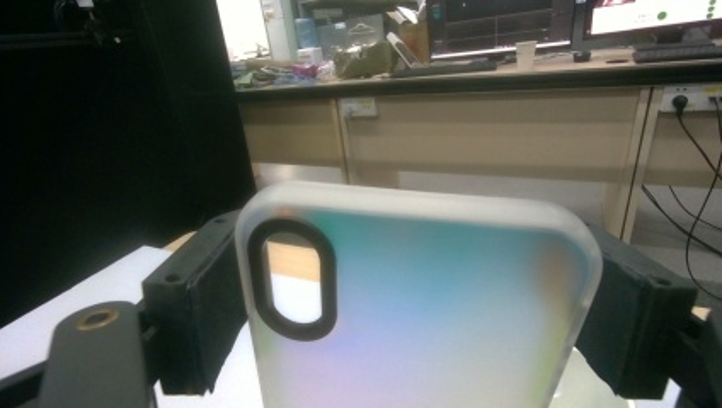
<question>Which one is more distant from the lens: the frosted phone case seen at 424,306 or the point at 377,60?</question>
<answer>point at 377,60</answer>
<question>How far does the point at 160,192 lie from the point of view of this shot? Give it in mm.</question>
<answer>1451</answer>
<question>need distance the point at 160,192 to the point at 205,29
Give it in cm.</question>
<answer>63.8</answer>
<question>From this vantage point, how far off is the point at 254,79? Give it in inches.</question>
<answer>75.0</answer>
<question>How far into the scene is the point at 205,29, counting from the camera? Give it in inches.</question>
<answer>50.4</answer>
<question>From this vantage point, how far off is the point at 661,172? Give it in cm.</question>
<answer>129.9</answer>
